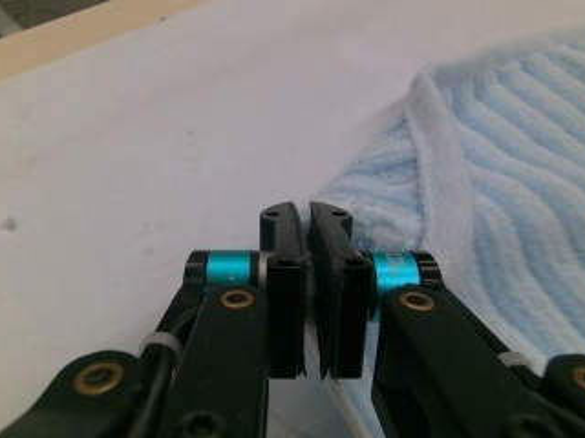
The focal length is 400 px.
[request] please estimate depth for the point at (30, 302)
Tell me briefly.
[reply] 0.130 m from the camera.
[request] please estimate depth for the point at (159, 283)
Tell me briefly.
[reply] 0.138 m from the camera.
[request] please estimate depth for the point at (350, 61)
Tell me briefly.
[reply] 0.214 m from the camera.
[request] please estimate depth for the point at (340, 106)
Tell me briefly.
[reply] 0.194 m from the camera.
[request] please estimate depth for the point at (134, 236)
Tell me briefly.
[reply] 0.147 m from the camera.
